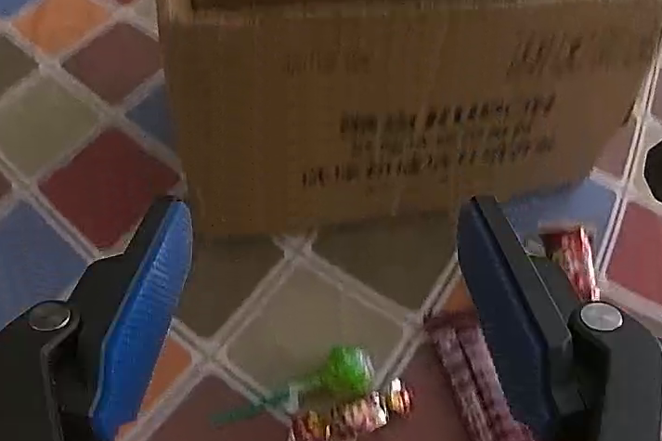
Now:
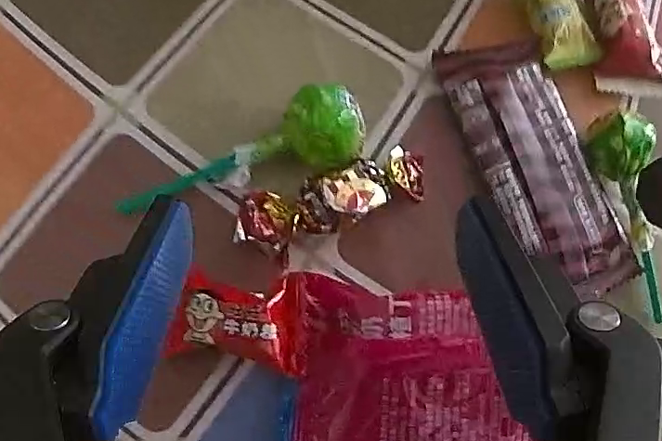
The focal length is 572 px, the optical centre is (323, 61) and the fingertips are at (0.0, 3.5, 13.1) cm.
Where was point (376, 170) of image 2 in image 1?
[381, 398]
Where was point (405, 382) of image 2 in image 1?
out of view
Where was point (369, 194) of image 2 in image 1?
[375, 416]
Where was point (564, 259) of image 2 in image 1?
out of view
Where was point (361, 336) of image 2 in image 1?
out of view
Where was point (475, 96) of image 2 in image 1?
[453, 343]
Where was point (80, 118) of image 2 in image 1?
[181, 361]
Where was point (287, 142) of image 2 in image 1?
[322, 381]
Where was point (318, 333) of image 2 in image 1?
out of view
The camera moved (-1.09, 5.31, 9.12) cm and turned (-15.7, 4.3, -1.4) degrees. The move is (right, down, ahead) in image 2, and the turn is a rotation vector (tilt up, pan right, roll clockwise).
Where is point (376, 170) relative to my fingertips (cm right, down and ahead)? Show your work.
Same point in image 1: (381, 398)
Lens distortion: too large to triangulate
Depth by eye ≈ 16.1 cm
Right of the camera = (x - centre x) · depth / focal length = (376 - 323) · 16.1 / 572 = 1.5 cm
Down from the camera = (y - centre y) · depth / focal length = (170 - 61) · 16.1 / 572 = 3.1 cm
Offset = (right, down, depth) - fingertips = (1.5, 3.1, 16.1) - (0.0, 3.5, 13.1) = (1.5, -0.4, 3.0) cm
Between the fingers? no
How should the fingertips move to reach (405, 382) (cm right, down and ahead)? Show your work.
Same point in image 1: out of view, so can't triangulate
Depth by eye ≈ 13.1 cm
Right of the camera ≈ 2.1 cm
Down from the camera ≈ 8.4 cm
Offset = (right, down, depth) - fingertips = (2.1, 8.4, 13.1) - (0.0, 3.5, 13.1) = (2.1, 4.9, 0.0) cm
Between the fingers? no
